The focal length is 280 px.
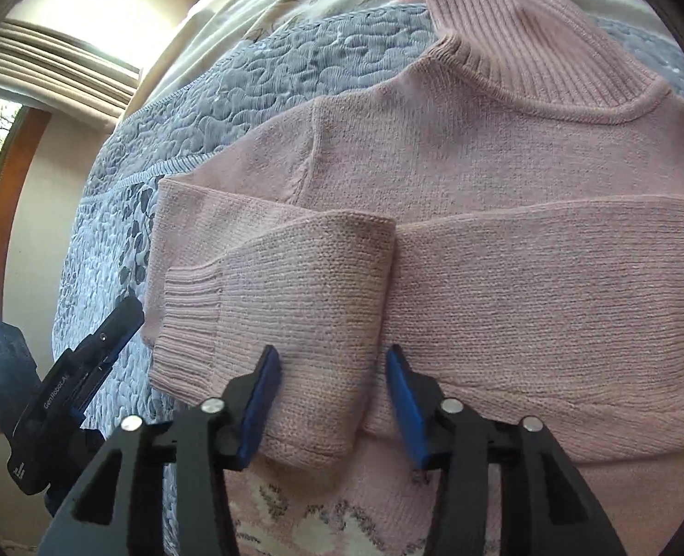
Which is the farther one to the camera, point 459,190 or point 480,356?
point 459,190

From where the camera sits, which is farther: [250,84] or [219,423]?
[250,84]

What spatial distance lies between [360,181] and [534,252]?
3.98 inches

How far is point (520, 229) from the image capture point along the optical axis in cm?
11.2

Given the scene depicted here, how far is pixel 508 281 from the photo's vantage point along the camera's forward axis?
110mm

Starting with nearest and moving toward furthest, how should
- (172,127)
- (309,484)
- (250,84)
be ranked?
(309,484)
(250,84)
(172,127)

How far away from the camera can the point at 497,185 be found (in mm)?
122

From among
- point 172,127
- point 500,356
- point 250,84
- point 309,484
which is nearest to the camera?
point 500,356

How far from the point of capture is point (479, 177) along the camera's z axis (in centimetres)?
12.8

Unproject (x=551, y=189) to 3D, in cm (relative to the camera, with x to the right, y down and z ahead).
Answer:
(10.4, -4.5, 10.7)

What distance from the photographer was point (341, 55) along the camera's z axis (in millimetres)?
183

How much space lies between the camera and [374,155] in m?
0.155

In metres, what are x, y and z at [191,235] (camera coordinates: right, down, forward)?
(-0.113, -0.032, 0.190)

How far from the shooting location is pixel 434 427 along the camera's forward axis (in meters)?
0.071

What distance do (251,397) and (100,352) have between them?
141 mm

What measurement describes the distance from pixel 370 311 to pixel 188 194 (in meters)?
0.173

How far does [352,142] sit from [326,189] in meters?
0.035

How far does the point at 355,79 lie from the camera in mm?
179

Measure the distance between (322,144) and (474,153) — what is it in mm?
94

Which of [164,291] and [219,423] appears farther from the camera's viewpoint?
[164,291]

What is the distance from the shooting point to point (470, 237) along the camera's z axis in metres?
0.124

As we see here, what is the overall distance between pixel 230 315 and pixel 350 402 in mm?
82

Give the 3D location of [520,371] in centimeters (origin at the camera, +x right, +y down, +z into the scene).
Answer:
(7.6, 3.9, 9.8)
